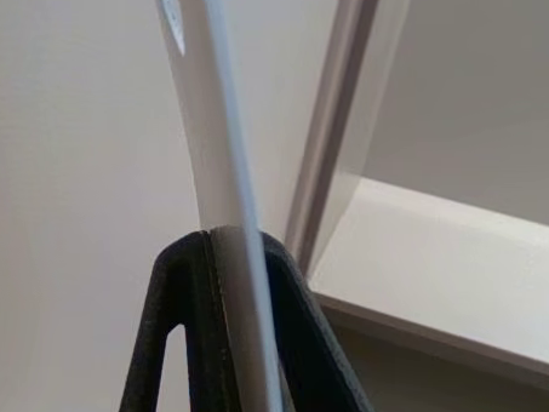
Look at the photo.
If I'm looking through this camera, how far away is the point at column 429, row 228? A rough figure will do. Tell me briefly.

The camera is 133cm from the point at column 429, row 228.

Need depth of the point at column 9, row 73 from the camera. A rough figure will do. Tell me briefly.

I'd say 24cm.

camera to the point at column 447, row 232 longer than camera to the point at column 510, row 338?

yes

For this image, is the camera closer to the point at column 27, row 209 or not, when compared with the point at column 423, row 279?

yes

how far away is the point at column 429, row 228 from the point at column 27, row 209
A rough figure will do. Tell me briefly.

roughly 111cm

